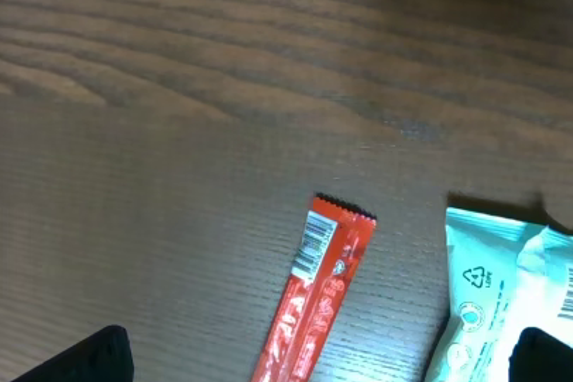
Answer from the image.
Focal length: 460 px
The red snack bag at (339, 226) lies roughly thirteen centimetres from the fingertips.
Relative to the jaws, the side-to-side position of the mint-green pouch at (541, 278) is ten centimetres to the right.
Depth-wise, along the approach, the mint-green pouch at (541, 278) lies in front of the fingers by nine centimetres.
